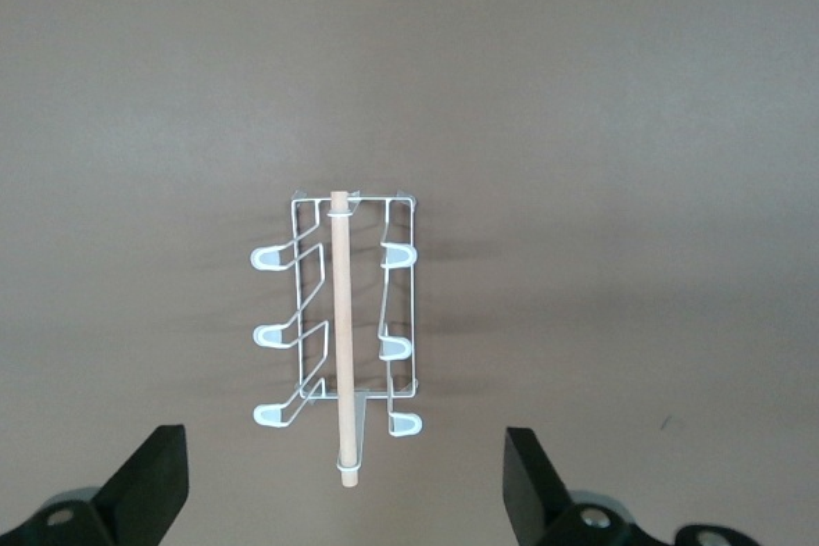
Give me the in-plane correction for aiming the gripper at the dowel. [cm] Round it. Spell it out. Left by two centimetres and up by eight centimetres
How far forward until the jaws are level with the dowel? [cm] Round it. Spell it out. Twenty-six centimetres
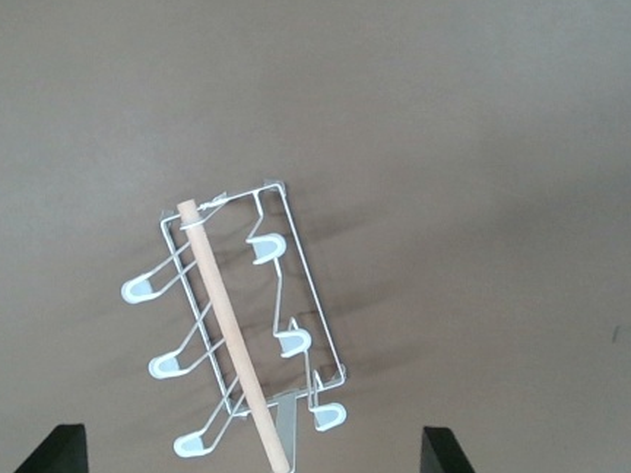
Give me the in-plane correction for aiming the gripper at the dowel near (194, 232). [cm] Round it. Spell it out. Left by six centimetres and up by five centimetres
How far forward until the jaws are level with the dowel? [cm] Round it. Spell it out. Twenty-six centimetres
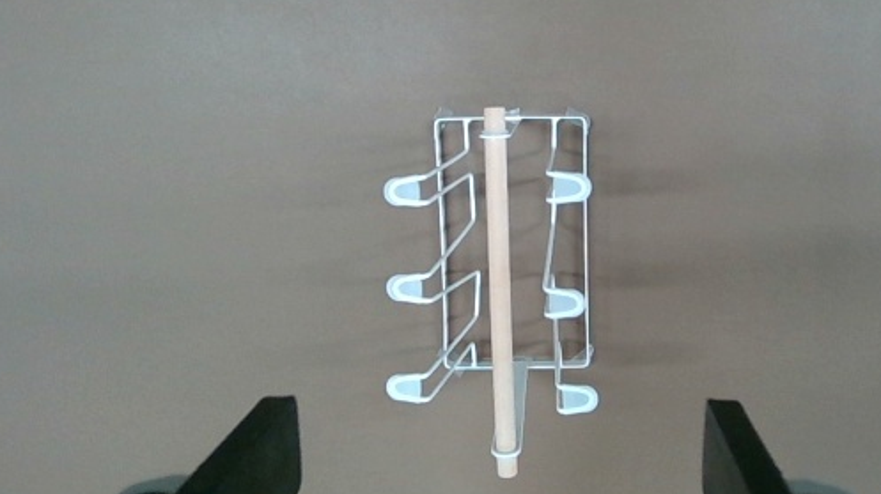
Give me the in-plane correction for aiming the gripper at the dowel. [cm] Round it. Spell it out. Left by two centimetres and up by eight centimetres
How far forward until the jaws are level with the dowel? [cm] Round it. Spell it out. Twenty-seven centimetres
